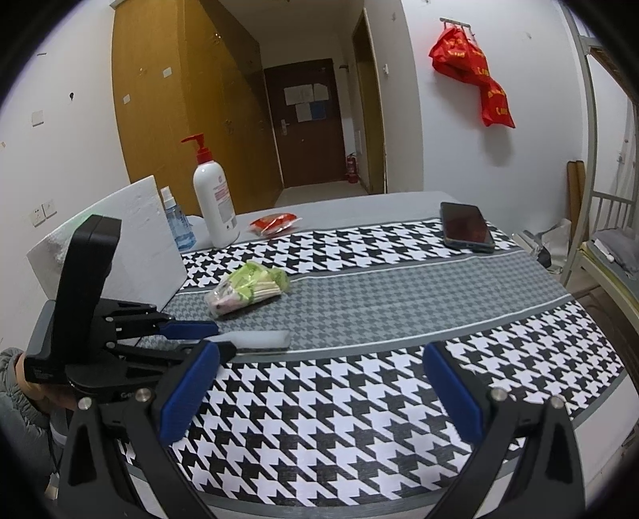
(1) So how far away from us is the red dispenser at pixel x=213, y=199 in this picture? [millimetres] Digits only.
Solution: 352
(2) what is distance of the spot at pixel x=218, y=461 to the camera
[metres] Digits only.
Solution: 0.118
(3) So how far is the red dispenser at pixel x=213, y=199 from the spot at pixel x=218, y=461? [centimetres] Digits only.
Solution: 35.2
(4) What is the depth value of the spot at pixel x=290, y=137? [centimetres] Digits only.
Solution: 333.7
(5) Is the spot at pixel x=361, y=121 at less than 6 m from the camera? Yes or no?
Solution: yes
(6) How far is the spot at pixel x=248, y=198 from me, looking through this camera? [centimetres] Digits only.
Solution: 214.0
